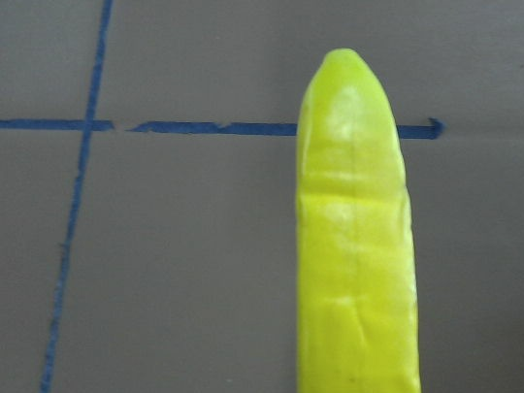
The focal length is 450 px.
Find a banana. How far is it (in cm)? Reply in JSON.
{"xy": [359, 381], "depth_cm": 10.7}
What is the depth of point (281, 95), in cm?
37.0
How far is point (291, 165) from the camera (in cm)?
35.9
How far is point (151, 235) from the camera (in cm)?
37.7
